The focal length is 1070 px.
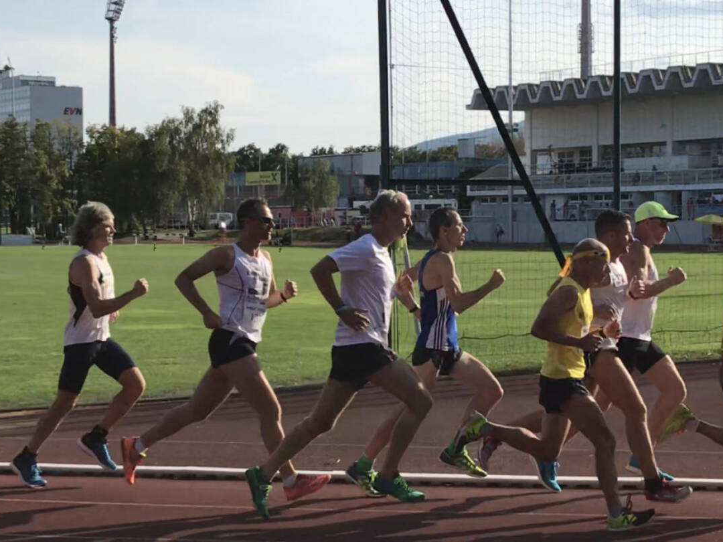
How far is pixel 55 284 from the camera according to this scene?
32.6 meters

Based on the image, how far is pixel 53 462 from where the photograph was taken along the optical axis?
8.11 metres

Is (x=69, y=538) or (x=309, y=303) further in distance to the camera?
(x=309, y=303)

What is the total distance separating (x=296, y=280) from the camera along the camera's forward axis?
3450cm

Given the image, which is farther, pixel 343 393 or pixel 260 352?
pixel 260 352

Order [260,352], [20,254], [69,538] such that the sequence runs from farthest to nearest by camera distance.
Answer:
[20,254] → [260,352] → [69,538]

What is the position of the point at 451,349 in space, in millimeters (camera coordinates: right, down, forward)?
(612, 534, 7222)

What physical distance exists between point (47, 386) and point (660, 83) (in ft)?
32.5

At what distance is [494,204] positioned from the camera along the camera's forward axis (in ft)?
55.3

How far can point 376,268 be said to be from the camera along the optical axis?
21.2 ft

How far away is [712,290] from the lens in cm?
2926

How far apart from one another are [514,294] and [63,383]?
22734mm

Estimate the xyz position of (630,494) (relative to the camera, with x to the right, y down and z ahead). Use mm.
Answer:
(1757, 1457, 6897)

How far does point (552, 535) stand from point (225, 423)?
4279 mm

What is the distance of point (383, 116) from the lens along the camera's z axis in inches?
437

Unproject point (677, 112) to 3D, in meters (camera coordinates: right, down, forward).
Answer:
(16.64, -8.37, 55.56)

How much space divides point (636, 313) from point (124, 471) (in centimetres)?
366

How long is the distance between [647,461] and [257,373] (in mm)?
2467

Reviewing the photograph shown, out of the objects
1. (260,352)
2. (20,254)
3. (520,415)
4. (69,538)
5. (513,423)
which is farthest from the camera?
(20,254)

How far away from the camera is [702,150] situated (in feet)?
217

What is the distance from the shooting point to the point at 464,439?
22.7ft

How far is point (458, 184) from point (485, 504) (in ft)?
16.4

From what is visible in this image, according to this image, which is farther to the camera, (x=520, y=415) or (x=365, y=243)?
(x=520, y=415)
